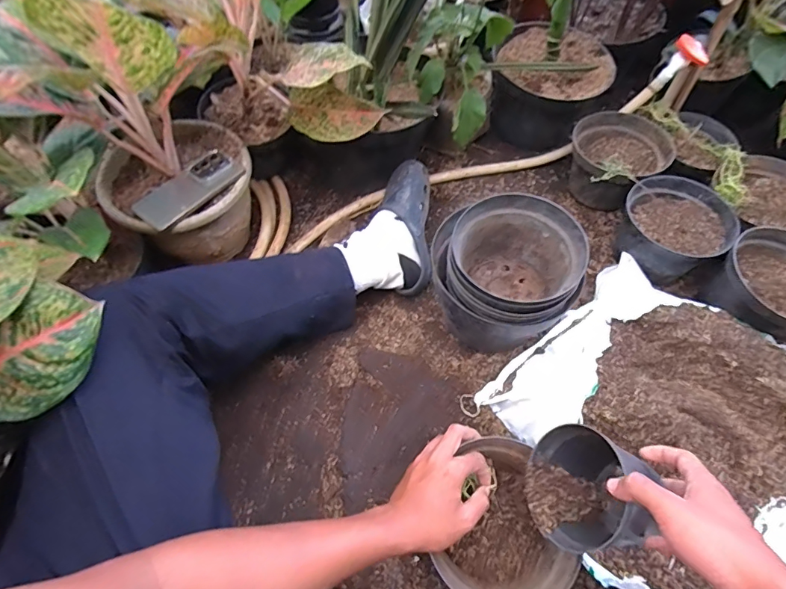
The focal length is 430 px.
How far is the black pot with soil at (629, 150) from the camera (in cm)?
86.3
